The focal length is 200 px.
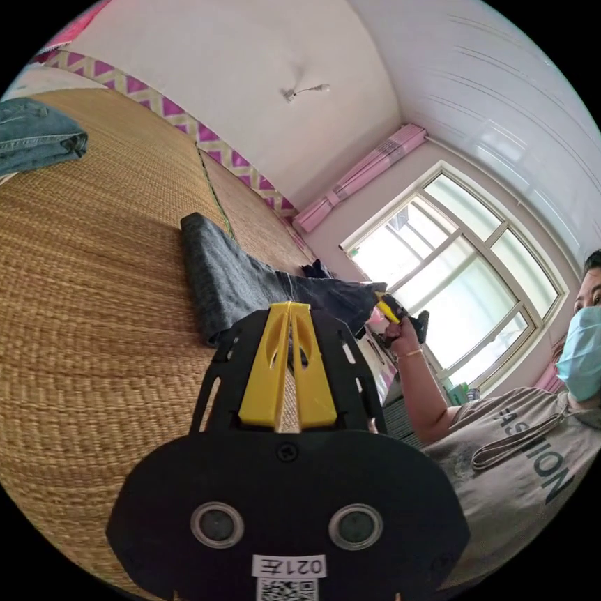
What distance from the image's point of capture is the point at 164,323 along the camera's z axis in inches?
8.65

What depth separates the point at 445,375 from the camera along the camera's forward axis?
1705 mm

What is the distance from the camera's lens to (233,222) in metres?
0.727

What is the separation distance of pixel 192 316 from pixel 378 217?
2.687 metres

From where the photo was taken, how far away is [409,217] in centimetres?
230.1

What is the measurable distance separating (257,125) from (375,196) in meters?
1.726

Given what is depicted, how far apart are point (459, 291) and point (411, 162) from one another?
74.87 inches

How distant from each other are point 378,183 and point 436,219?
92.3 centimetres

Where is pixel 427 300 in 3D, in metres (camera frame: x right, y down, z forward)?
(1.466, 0.002, 2.014)

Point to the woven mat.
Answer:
(60,295)

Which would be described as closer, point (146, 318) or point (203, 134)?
point (146, 318)

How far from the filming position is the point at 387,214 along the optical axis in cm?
237.0

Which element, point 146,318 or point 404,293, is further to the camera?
point 404,293

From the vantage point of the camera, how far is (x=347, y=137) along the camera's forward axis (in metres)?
2.090

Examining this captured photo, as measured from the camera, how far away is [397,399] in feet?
5.722

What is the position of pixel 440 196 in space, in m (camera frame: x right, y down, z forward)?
(1.960, -1.442, 2.114)

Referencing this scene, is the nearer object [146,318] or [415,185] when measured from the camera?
[146,318]

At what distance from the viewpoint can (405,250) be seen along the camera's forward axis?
2236mm
